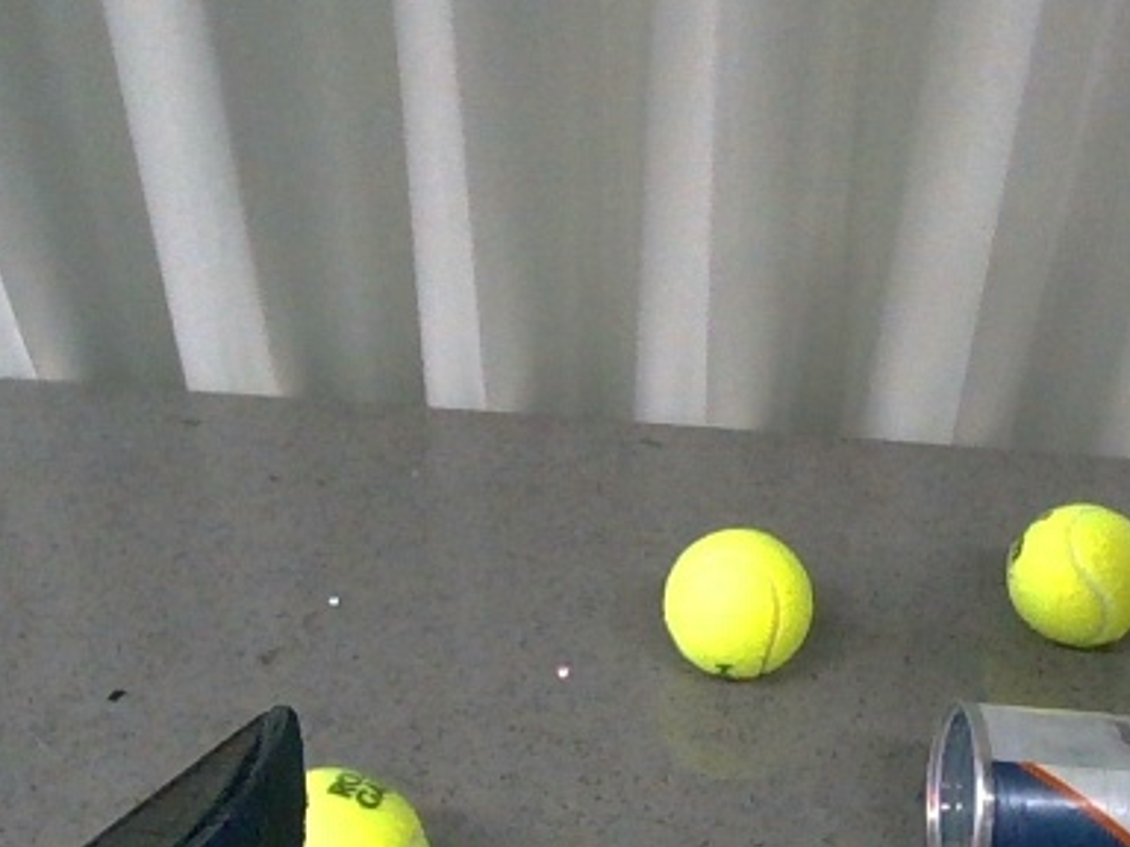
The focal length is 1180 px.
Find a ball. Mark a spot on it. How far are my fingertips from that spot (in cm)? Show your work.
Where the fingertips would meet: pixel (769, 760), depth ≈ 10.2 cm
Ball: pixel (737, 598), depth ≈ 50.6 cm
Forward = object depth - fingertip depth = 50.6 - 10.2 = 40.4 cm
Right of the fingertips ≈ 2.1 cm
Down from the fingertips ≈ 1.5 cm
Distance = sqrt(forward^2 + right^2 + down^2) = sqrt(40.4^2 + 2.1^2 + 1.5^2) = 40.5 cm
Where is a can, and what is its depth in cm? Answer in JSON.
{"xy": [1075, 819], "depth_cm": 39.0}
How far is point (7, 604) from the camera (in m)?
0.551
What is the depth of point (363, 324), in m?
0.751
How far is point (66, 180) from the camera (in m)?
0.703
